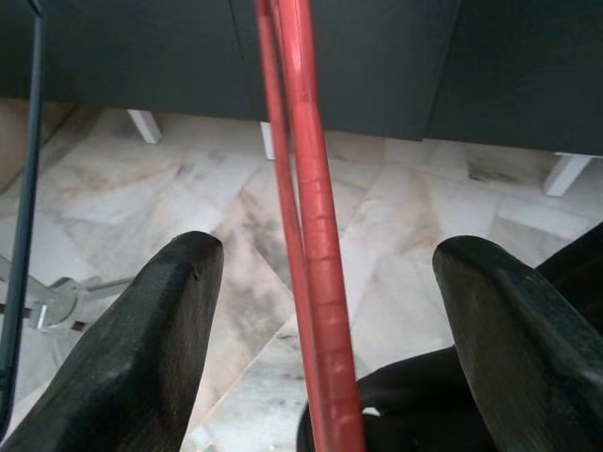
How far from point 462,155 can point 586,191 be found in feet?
0.982

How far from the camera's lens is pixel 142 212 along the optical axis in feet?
3.266

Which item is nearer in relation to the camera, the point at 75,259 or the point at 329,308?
the point at 329,308

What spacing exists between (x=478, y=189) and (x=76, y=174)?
1102 mm

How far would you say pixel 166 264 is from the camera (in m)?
0.075

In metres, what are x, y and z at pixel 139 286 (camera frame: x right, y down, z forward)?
(-0.029, 0.011, 0.068)

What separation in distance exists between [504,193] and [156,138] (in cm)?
96.7

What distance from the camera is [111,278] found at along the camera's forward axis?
35.38 inches

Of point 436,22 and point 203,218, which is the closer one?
point 436,22

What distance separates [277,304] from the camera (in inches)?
32.59

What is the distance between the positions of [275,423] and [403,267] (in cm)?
41.6

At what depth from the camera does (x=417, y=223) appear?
0.910m

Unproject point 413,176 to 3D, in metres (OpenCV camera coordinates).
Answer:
(0.284, -0.120, 0.983)

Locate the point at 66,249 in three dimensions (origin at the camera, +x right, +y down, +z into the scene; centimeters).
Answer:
(-59.8, 6.6, 95.5)

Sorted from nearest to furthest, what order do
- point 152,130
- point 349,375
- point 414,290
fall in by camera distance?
point 349,375 → point 414,290 → point 152,130

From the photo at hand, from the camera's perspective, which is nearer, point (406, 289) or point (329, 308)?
point (329, 308)

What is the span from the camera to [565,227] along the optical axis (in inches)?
34.38

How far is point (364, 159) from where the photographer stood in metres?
1.027

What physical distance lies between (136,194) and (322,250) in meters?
1.058

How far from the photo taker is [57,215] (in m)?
1.019

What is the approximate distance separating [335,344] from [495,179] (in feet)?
3.314

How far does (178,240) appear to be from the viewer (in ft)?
0.294

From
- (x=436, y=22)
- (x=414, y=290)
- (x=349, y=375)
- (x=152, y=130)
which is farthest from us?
(x=152, y=130)
